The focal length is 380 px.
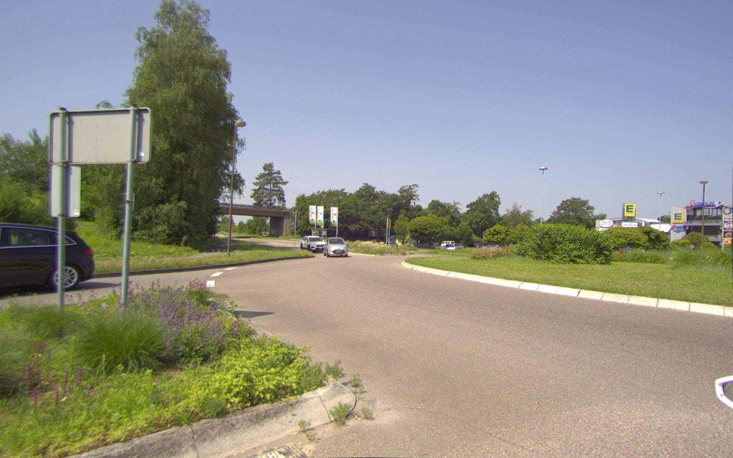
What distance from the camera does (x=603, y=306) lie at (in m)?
7.31

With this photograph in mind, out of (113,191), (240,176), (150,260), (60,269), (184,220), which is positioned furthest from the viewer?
(240,176)

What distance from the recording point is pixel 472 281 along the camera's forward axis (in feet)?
34.8

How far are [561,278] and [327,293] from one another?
20.8ft

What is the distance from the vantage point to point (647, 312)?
690 centimetres

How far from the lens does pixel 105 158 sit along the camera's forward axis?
553 cm

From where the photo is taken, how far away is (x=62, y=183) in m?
5.56

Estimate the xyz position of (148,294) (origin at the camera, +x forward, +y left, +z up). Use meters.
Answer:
(6.36, 3.74, -1.02)

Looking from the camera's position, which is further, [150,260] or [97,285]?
[150,260]

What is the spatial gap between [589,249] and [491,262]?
4.96m

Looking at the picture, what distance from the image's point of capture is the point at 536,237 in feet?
56.9

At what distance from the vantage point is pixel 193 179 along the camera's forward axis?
107ft

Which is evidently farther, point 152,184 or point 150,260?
point 152,184

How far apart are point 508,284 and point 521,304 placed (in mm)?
2918

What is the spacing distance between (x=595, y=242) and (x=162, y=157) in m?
28.8

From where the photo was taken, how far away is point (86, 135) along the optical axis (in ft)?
18.1

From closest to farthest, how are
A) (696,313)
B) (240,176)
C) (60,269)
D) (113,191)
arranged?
(60,269) → (696,313) → (113,191) → (240,176)

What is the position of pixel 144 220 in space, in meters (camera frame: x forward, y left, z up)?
(27.84, 16.62, 0.85)

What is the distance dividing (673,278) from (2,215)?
1253 inches

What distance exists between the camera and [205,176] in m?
30.2

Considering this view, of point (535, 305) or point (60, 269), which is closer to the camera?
point (60, 269)

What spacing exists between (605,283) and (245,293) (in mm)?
8458

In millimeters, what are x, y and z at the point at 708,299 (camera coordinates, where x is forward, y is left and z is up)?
(7531, -6796, -1300)
